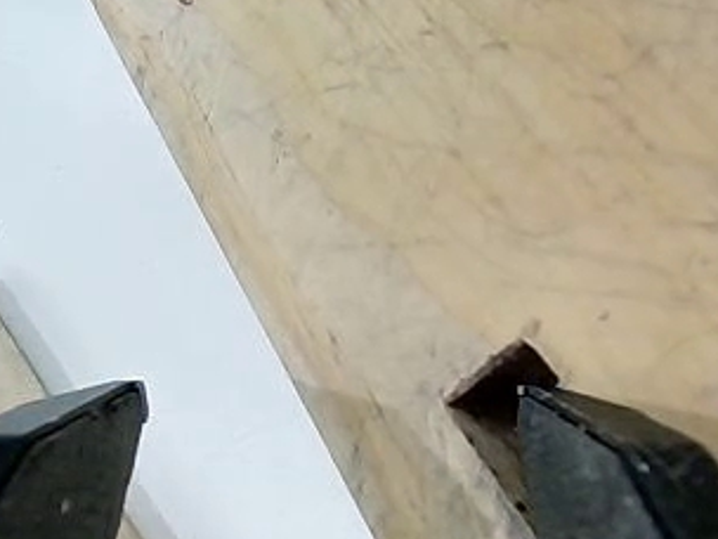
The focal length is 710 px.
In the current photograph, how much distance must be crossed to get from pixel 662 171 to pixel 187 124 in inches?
3.53

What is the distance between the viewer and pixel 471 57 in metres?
0.120

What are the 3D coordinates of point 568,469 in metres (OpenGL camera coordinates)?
(0.023, -0.022, -0.078)

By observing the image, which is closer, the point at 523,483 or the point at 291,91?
the point at 523,483

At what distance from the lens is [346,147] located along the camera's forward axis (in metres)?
0.126

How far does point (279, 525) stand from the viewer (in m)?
0.137

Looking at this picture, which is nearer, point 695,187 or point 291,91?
point 695,187

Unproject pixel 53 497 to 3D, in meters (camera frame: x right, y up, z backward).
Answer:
(-0.032, -0.024, -0.072)

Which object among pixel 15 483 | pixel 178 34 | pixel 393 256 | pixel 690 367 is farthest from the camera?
pixel 178 34

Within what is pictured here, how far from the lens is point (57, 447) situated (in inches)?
2.92

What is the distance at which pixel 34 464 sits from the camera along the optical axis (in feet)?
0.225

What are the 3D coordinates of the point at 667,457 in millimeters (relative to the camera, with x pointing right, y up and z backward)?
(30, -18, -67)

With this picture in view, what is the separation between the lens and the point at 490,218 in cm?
10.9

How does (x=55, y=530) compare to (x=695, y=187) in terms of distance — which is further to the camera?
(x=695, y=187)

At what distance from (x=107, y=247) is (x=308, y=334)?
98 millimetres

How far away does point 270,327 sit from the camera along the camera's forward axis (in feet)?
0.395

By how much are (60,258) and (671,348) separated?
0.166m

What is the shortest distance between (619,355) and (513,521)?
0.084 ft

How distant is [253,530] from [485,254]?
75 mm

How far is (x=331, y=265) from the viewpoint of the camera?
0.390ft

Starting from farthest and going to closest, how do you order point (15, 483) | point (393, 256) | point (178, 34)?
point (178, 34) > point (393, 256) > point (15, 483)

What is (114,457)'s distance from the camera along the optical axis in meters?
0.089
